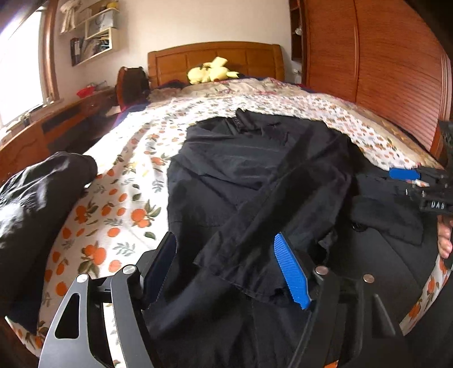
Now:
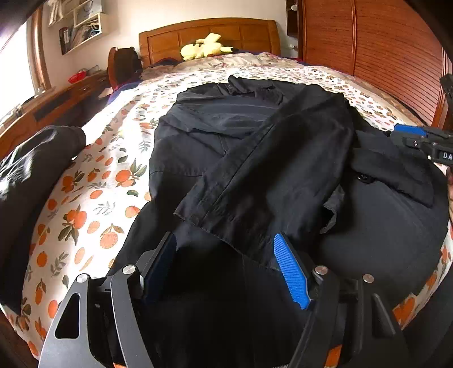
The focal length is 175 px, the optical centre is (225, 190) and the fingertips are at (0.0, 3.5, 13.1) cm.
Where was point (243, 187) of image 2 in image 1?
[253, 240]
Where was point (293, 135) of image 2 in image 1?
[297, 188]
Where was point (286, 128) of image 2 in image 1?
[291, 183]
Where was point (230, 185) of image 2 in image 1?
[242, 240]
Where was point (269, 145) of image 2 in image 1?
[275, 201]
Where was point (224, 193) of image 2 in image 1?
[237, 247]
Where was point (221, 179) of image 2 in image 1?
[234, 234]
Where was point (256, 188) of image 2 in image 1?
[264, 239]
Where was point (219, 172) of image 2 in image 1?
[232, 228]
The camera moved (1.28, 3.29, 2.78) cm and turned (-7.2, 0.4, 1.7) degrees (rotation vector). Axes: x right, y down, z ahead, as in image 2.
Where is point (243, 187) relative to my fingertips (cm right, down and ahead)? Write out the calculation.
Match in image 1: (253, 240)
Lens distortion: too large to triangulate
Depth ≈ 14.5 cm
Right of the camera = (x − centre x) × depth / focal length = (243 − 225) × 14.5 / 175 = 1.5 cm
Down from the camera = (y − centre y) × depth / focal length = (187 − 190) × 14.5 / 175 = -0.2 cm
From the fingertips = (right, down, depth) − fingertips = (1.5, -0.2, 14.5) − (0.0, 3.5, 13.1) = (1.5, -3.7, 1.4) cm
Is that point where the fingertips would close? no
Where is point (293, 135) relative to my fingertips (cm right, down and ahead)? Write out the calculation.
Match in image 1: (297, 188)
Lens distortion: too large to triangulate
Depth ≈ 18.3 cm
Right of the camera ≈ 7.8 cm
Down from the camera ≈ -6.3 cm
From the fingertips = (right, down, depth) − fingertips = (7.8, -6.3, 18.3) − (0.0, 3.5, 13.1) = (7.8, -9.8, 5.2) cm
Is that point where the fingertips would close? no
